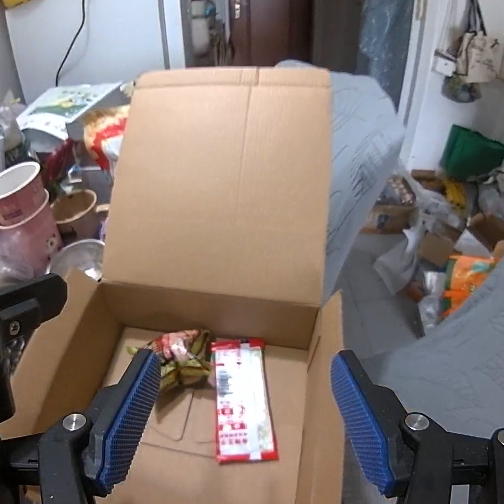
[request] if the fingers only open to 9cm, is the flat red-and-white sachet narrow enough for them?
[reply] Yes.
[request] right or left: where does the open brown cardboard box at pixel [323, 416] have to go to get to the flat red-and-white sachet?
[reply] Left.
